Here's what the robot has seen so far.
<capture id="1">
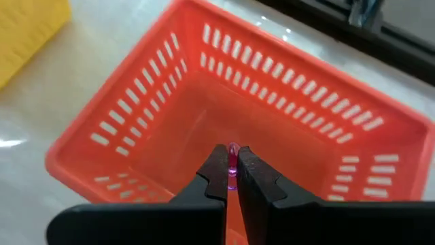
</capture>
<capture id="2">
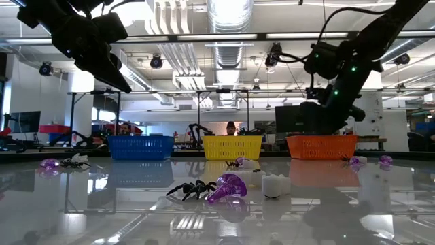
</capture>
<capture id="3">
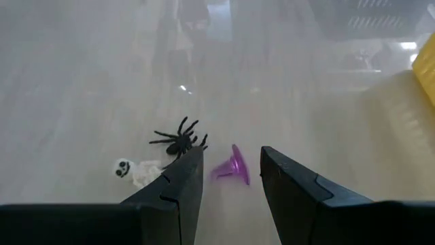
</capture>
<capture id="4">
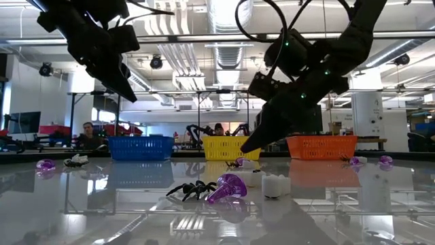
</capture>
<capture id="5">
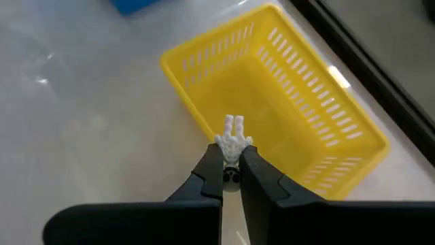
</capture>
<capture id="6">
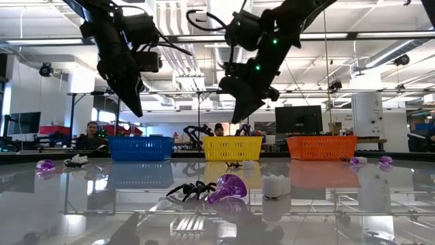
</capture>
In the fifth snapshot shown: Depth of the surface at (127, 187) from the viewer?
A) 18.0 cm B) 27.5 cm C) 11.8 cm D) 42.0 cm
A
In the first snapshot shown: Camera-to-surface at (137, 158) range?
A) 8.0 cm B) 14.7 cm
B
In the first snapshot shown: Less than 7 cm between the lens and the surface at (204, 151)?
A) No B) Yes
A
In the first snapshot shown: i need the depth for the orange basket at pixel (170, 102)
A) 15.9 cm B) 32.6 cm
A
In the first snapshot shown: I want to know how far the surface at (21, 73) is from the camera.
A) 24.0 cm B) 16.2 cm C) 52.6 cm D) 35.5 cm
B
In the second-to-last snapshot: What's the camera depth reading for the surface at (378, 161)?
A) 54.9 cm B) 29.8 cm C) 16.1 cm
C
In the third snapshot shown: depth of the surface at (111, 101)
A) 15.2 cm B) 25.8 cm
A
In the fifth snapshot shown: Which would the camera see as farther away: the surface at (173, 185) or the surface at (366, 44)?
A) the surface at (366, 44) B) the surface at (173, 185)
A
